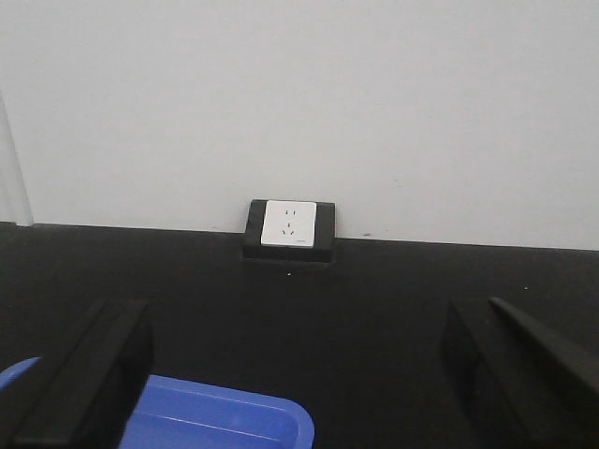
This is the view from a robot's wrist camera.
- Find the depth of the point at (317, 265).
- Looks like 74 cm.
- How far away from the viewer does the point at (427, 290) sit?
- That's 67 cm.
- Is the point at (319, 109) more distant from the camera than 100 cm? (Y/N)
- N
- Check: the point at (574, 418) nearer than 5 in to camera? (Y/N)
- Y
